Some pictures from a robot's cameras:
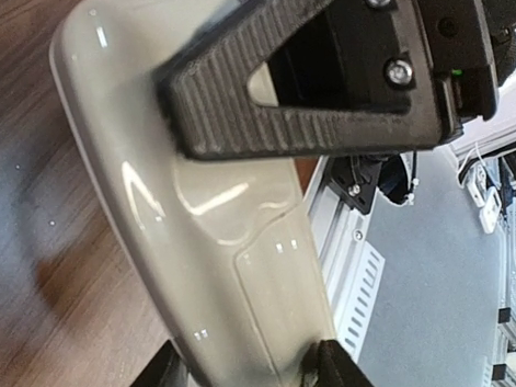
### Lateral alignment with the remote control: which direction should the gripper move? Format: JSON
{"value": "left"}

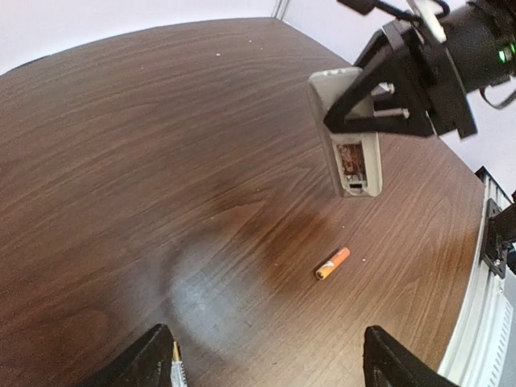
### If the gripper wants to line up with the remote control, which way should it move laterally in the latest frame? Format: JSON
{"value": "right"}

